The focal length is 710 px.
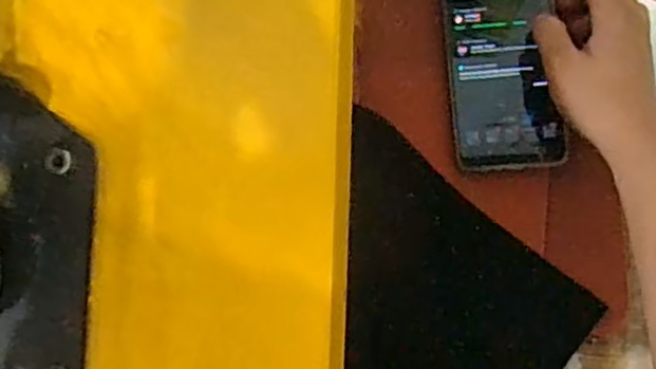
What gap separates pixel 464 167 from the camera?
476 millimetres

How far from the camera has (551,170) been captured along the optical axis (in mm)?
471

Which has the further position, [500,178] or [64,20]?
[500,178]

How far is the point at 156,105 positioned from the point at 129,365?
13.3cm

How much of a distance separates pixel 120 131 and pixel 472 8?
0.245 m

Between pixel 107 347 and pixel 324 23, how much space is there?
0.643ft

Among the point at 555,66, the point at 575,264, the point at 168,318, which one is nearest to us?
the point at 168,318

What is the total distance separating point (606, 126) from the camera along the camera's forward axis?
396 mm

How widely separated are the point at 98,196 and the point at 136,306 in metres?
0.059

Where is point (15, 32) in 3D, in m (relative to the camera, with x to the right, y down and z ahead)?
(-0.161, -0.079, 0.403)

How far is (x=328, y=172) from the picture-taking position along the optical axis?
35.9 cm

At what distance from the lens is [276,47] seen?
1.220 feet

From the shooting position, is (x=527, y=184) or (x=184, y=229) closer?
(x=184, y=229)

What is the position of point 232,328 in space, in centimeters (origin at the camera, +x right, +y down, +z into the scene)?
(-4.7, 7.2, 36.4)

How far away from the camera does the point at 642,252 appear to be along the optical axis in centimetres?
37.0

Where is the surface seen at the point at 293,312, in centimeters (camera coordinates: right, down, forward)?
(-1.7, 6.4, 35.7)

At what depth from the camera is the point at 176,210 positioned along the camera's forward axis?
0.377 meters

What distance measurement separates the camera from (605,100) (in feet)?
1.305

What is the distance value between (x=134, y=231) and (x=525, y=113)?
0.841ft

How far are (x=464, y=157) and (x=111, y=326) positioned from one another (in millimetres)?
241

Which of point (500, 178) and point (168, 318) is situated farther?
point (500, 178)

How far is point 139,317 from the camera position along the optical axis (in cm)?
37.4

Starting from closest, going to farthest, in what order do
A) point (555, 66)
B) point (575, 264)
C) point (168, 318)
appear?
point (168, 318) < point (555, 66) < point (575, 264)
